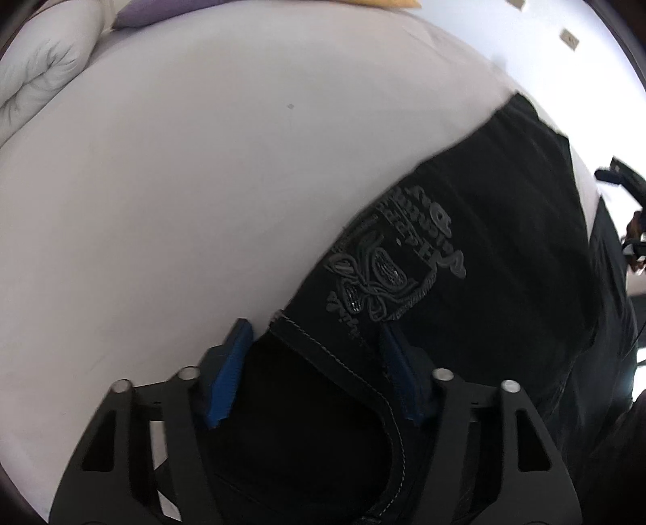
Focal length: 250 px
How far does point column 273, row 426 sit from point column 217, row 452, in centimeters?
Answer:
3 cm
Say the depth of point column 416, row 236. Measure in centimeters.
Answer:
14 cm
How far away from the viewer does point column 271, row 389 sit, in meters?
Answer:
0.10 m
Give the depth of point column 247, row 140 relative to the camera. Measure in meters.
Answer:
0.15 m
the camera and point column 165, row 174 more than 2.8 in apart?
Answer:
yes
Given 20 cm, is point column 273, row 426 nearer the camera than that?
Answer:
yes
